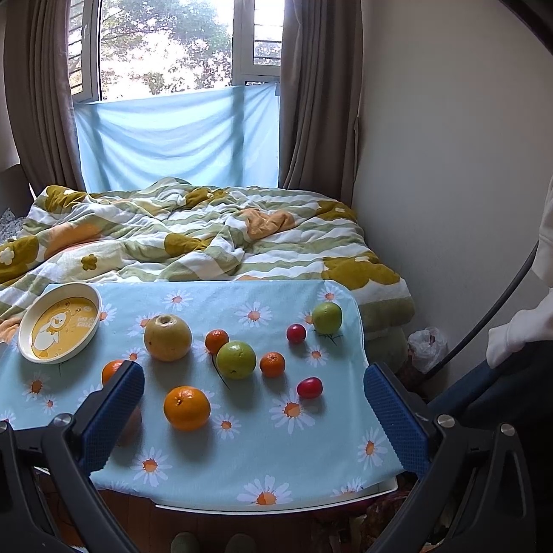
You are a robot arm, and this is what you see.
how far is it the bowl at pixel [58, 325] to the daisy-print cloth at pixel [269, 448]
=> ~43.4 centimetres
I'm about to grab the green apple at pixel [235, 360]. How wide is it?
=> ~5.4 centimetres
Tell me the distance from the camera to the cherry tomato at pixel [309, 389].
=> ~32.7 centimetres
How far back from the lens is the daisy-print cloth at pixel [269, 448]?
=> ~28.4 centimetres
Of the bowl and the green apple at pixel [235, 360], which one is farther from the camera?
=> the bowl
